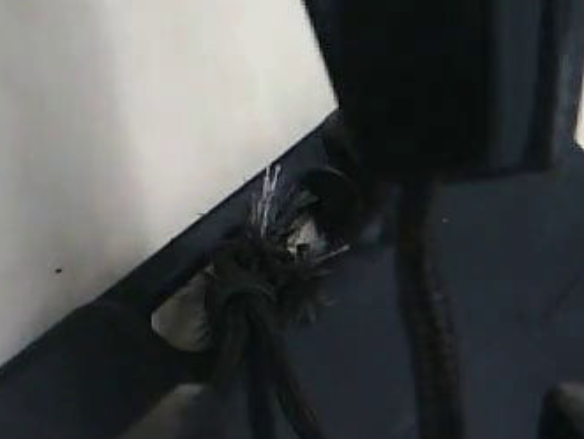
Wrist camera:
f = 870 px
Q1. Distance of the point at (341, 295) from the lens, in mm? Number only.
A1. 294

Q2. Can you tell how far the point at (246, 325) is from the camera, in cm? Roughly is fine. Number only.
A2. 28

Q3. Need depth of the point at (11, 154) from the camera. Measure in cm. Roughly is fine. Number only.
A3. 35

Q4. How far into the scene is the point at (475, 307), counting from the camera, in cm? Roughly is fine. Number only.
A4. 31

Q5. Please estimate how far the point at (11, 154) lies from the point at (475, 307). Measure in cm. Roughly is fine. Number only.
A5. 19

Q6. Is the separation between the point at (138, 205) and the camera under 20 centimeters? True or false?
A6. false

